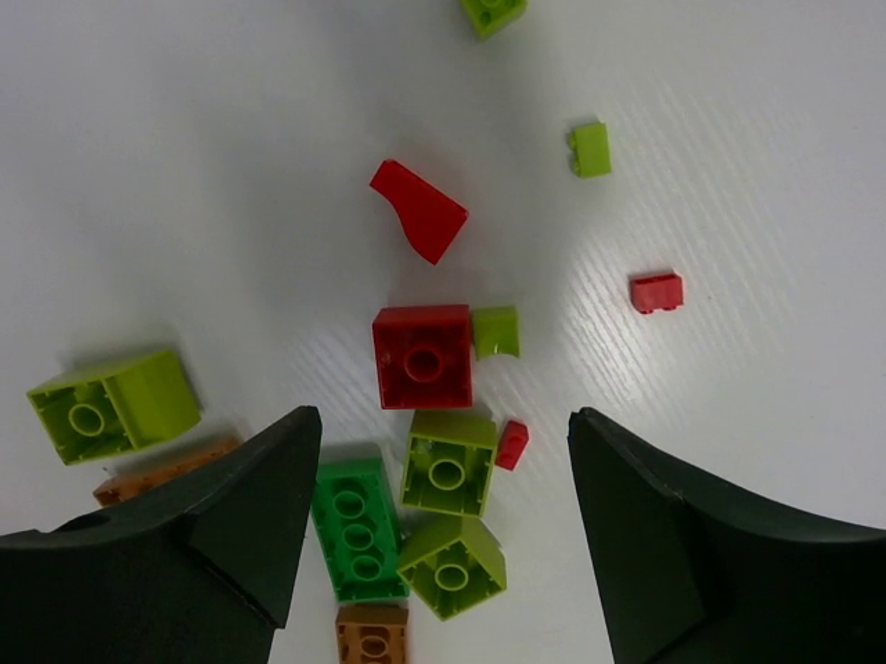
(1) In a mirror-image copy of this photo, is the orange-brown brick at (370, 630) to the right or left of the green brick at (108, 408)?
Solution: Left.
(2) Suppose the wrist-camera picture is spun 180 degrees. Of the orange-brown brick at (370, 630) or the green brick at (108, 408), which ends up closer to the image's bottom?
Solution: The green brick.
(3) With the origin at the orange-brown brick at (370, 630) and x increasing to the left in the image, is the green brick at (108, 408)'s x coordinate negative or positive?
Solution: Positive.
